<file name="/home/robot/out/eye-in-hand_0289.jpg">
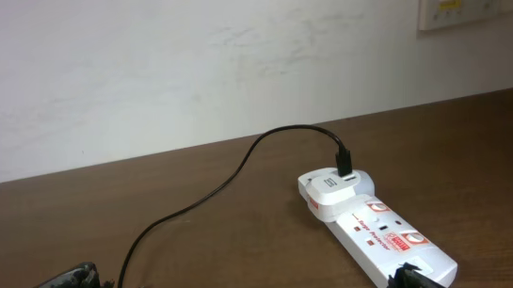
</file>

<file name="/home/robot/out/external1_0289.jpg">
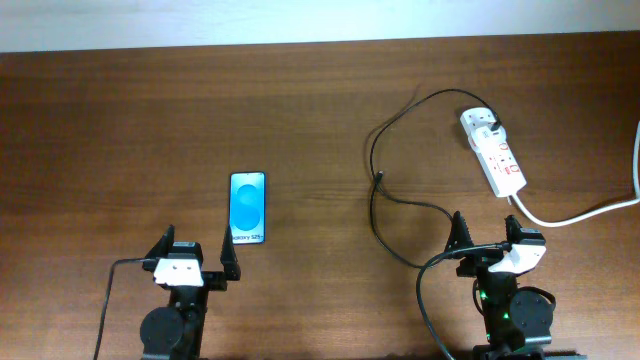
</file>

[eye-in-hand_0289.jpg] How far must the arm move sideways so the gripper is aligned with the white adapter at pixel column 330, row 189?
right: 3.4in
